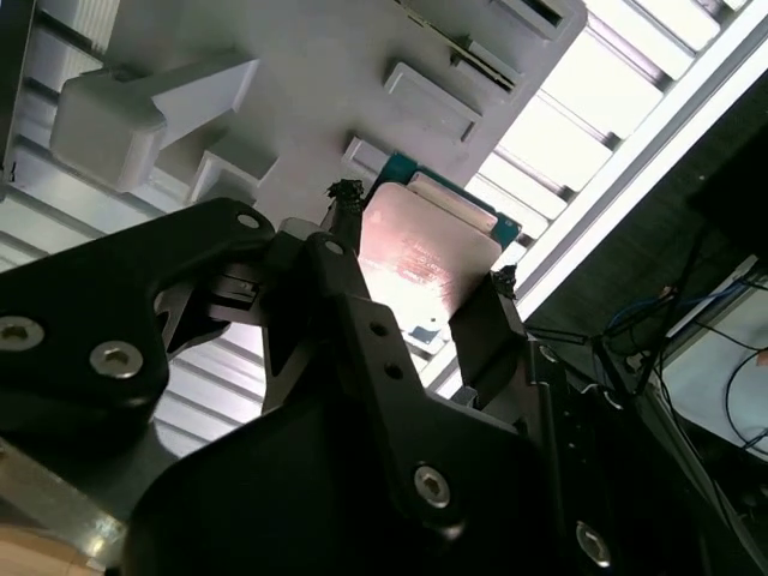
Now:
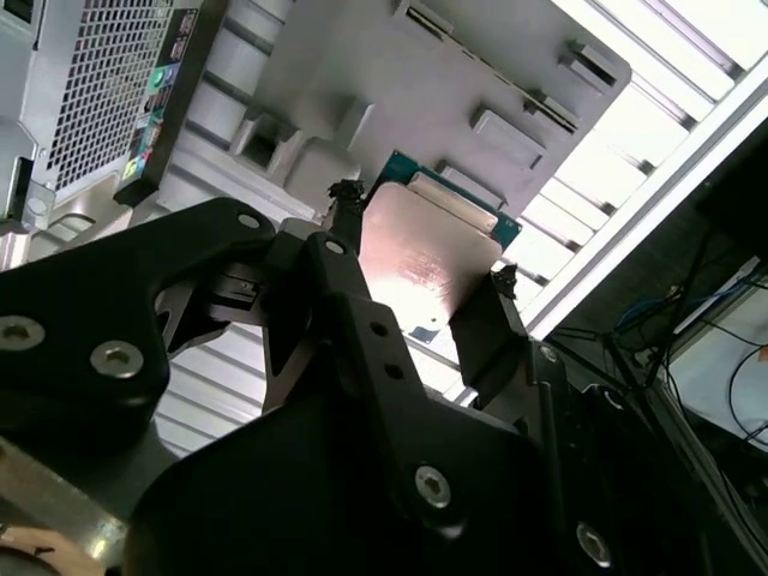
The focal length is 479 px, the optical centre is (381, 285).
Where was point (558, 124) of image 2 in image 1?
[491, 80]
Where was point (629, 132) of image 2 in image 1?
[587, 94]
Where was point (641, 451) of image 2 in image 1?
on the gripper
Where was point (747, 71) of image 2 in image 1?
[736, 12]
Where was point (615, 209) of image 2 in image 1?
[574, 193]
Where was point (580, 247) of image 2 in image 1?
[533, 241]
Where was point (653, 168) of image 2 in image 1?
[620, 141]
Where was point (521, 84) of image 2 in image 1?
[444, 29]
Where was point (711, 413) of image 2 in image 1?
[705, 420]
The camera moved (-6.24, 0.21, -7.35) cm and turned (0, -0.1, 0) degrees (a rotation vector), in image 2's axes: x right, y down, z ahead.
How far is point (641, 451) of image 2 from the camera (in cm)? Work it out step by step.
Same point in image 1: it moves with the camera, so can't triangulate
Depth ≈ 9.5 cm
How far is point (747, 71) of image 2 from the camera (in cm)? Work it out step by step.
Same point in image 1: (736, 12)
Lens distortion: small
Corrected for the turn = (736, 12) rotated by (0, 0.1, 0) degrees = (737, 12)
Shift in y = 12 − 71 = -59 px
Pixels from centre = 12 − 285 = -273 px
Depth = (focal length × move down − pixels from centre × move ahead) / shift = (479 × 0.21 − (-273) × (-7.35)) / (-59) = (100.59 − 2006.55) / (-59) = -1905.96 / (-59) = 32.3 cm
